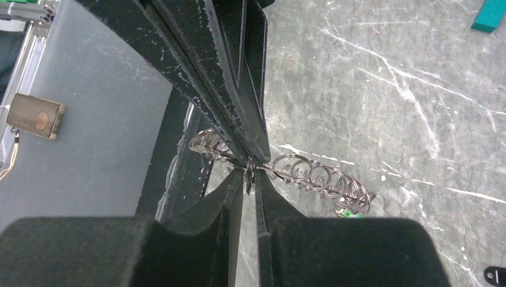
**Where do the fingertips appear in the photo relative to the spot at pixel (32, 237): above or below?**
above

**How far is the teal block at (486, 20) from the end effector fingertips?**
40.3 centimetres

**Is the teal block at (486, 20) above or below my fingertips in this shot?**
above

